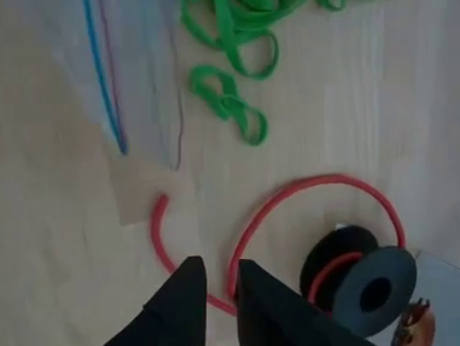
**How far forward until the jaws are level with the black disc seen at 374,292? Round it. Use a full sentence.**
The black disc seen at 374,292 lies ahead of the gripper tips, along the gripper axis, by 12 centimeters.

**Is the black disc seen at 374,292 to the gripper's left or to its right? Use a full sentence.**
Relative to the gripper, the black disc seen at 374,292 is on the right.

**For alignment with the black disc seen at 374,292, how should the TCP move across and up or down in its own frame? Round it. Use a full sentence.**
The in-plane displacement from the gripper axis to the black disc seen at 374,292 amounts to 11 centimeters right and 8 centimeters down.

